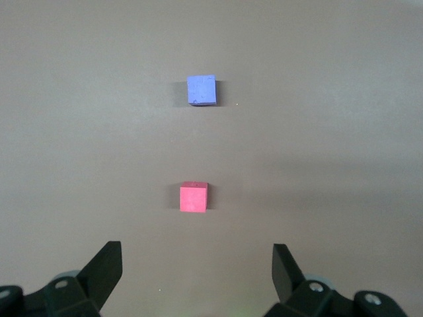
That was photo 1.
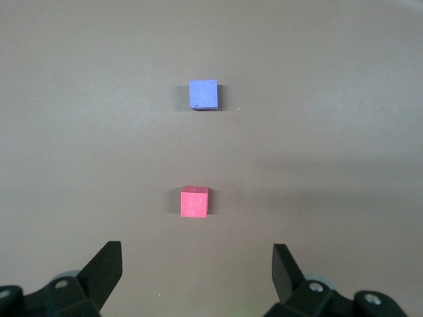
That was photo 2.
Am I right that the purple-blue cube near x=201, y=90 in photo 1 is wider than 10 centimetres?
no
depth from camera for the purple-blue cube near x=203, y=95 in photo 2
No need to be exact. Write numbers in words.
fifty-six centimetres
